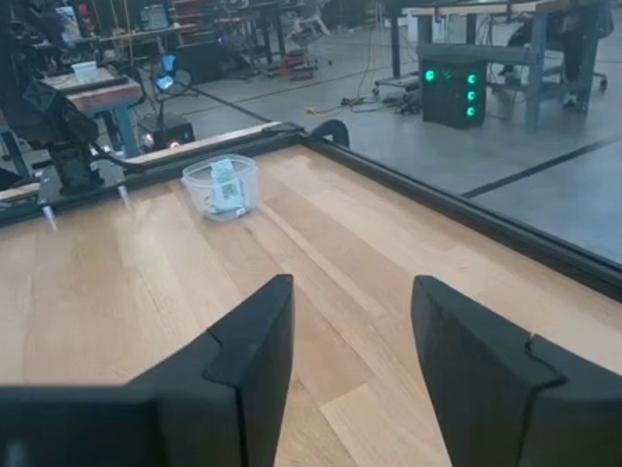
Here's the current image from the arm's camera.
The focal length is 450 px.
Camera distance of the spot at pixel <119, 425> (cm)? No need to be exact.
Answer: Looks like 3 centimeters.
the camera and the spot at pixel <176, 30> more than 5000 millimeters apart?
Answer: No.
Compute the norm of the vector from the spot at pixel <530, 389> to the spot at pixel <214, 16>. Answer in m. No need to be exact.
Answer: Just about 4.88 meters.
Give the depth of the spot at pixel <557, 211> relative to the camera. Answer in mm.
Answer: Somewhere near 2112 millimeters.
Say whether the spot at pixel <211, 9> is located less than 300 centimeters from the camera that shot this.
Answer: No.
